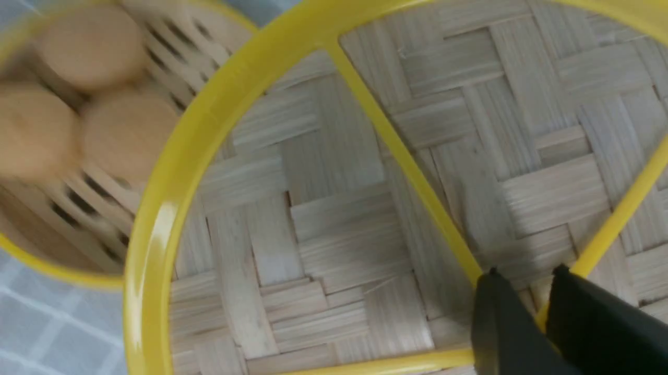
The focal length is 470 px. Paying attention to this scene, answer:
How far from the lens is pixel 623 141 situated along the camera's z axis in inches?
7.27

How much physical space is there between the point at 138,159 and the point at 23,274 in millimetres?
144

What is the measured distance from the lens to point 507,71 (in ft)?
0.648

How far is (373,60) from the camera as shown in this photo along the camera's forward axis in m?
0.208

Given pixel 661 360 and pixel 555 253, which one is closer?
pixel 661 360

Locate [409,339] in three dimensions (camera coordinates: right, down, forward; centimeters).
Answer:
(2.9, 5.7, 18.3)

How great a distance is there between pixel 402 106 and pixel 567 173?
70 millimetres

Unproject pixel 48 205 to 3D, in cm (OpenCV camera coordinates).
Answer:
(-19.0, 0.9, 31.5)

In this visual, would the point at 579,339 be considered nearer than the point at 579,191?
Yes

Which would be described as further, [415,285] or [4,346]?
[4,346]

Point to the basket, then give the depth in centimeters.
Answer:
(63,274), 29.2 centimeters

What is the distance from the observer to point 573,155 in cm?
18.7

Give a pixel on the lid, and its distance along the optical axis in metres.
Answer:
(323, 223), 0.196 metres

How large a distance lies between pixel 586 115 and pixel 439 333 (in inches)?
4.10

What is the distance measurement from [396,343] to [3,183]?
271 millimetres

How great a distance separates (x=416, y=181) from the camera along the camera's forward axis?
19.1 centimetres

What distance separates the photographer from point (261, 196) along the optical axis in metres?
0.204

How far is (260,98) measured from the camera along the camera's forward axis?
0.213 m

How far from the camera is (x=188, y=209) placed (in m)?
0.201
